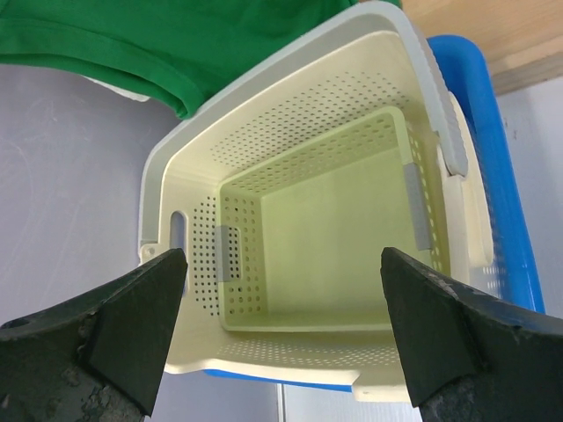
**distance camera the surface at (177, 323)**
17.0in

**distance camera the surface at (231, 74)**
14.7in

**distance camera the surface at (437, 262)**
11.4in

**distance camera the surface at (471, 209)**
7.9in

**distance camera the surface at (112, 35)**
11.1in

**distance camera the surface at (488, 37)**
15.4in

